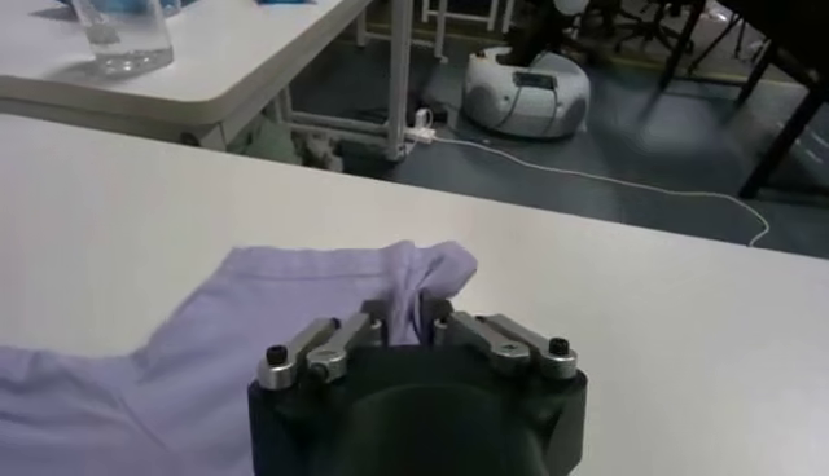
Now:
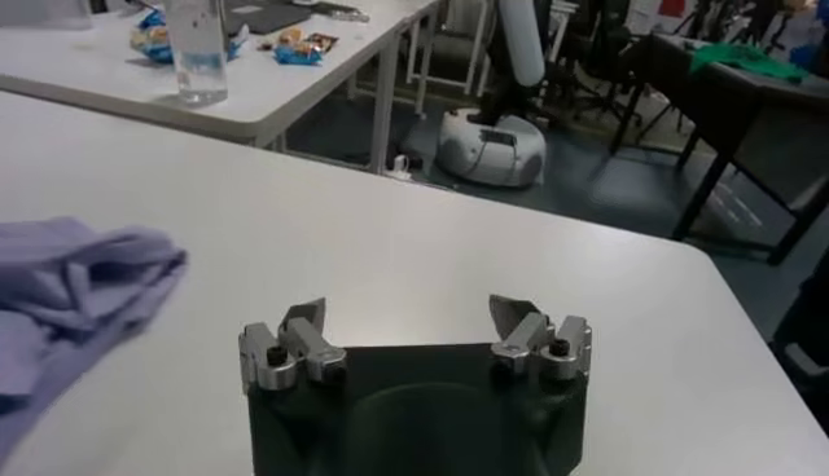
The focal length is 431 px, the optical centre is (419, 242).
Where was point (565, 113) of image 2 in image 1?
[602, 44]
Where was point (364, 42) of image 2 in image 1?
out of view
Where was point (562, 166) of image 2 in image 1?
[605, 107]
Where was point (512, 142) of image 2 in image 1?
[551, 86]
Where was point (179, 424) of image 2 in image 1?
out of view
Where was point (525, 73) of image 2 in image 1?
[566, 2]
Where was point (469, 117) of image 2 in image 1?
[499, 57]
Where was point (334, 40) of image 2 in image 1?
out of view
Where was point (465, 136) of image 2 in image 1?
[496, 81]
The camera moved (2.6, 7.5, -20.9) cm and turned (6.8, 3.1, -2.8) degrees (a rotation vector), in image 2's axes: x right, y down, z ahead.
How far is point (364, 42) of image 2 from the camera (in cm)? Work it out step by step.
Same point in image 1: out of view, so can't triangulate
Estimated depth ≈ 115.5 cm
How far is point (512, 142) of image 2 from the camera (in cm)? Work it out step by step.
Same point in image 1: (551, 86)
Lens distortion: small
With the camera's turn undone = (551, 86) rotated by (-6.8, -3.1, 2.8) degrees = (528, 149)
Shift in x = 528 - 512 = 16 px
Pixels from centre = 528 - 419 = 109 px
Depth = (focal length * move right - pixels from centre * move ahead) / shift = (431 * 2.6 - 109 * (-20.9)) / 16 = (1120.6 - (-2278.1)) / 16 = 3398.7 / 16 = 212.4 cm
